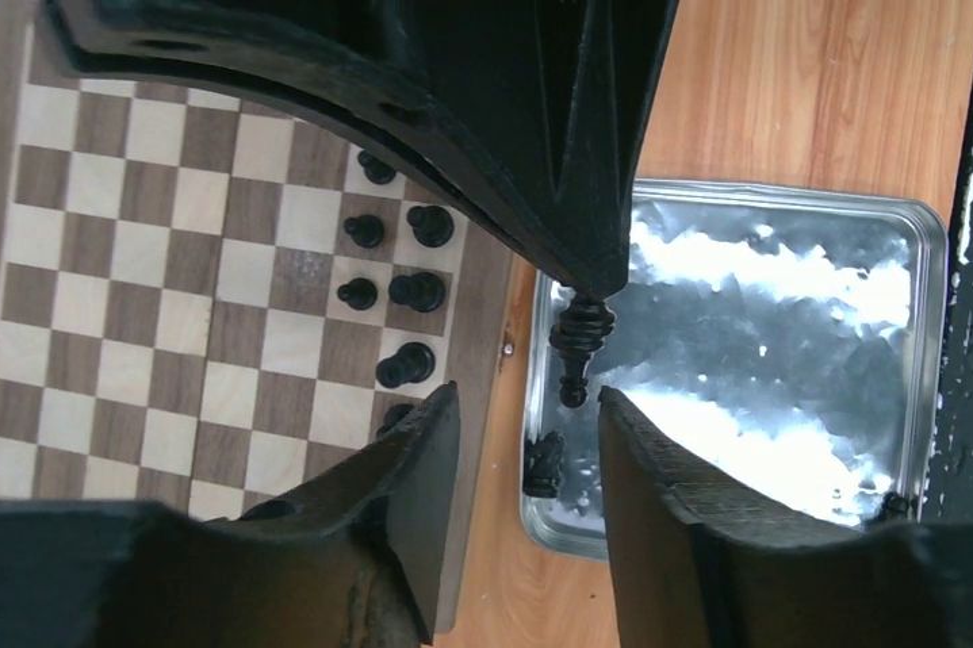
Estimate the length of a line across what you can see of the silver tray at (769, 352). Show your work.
Actual size ≈ 19.4 cm
Opposite edges: (531, 360), (935, 391)
Apparent size = √((935 - 531)² + (391 - 360)²) = 405 px
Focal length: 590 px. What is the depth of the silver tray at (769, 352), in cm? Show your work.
Depth = focal length × actual size / apparent size = 590 × 19.4 / 405 = 28.3 cm
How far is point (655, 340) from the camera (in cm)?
28.7
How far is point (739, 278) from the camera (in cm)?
28.3
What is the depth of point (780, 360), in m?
0.282
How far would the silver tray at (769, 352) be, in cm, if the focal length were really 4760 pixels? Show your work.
Depth = focal length × actual size / apparent size = 4760 × 19.4 / 405 = 228.0 cm
